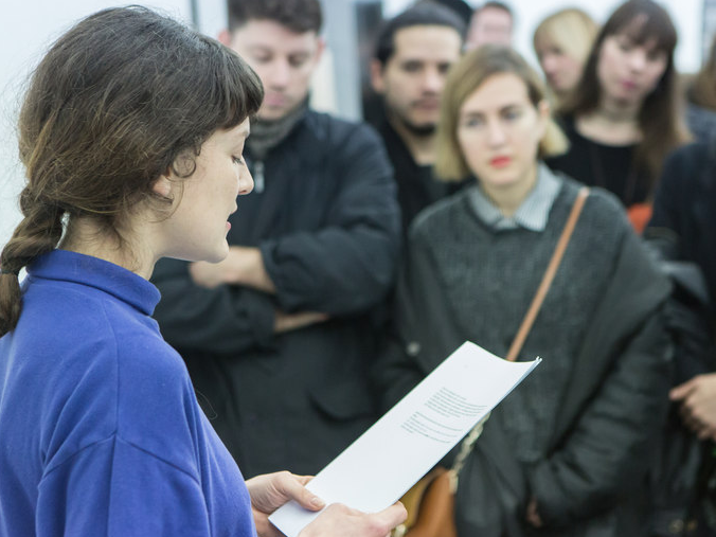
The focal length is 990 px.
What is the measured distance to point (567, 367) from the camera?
2466 mm

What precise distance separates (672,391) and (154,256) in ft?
6.32

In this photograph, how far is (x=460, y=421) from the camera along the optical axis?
1397 millimetres

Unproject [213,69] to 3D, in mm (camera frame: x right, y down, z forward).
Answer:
(-174, -240, 1201)

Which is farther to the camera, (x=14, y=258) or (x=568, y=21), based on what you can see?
(x=568, y=21)

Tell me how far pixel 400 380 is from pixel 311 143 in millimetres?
676

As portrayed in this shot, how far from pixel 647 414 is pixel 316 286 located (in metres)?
0.88

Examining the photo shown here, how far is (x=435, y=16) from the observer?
358 cm

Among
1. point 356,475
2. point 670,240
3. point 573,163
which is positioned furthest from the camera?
point 573,163

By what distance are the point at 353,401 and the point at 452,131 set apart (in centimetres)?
84

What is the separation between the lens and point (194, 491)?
1.08m

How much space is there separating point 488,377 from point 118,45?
0.73 meters

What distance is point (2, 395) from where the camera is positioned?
117 cm

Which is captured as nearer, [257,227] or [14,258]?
[14,258]

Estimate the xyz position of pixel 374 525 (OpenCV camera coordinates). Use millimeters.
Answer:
(22, 333, 1292)

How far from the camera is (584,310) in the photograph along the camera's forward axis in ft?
8.15

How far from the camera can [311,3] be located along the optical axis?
2.69 metres

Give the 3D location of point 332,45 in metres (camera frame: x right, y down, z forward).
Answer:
(-0.10, -0.90, 3.97)

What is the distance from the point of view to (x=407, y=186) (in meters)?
3.40

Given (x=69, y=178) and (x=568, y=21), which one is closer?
(x=69, y=178)

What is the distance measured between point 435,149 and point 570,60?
1.68 meters

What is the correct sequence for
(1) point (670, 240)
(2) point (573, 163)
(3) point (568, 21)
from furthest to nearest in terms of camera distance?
(3) point (568, 21) > (2) point (573, 163) > (1) point (670, 240)

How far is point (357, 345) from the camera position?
2.64m
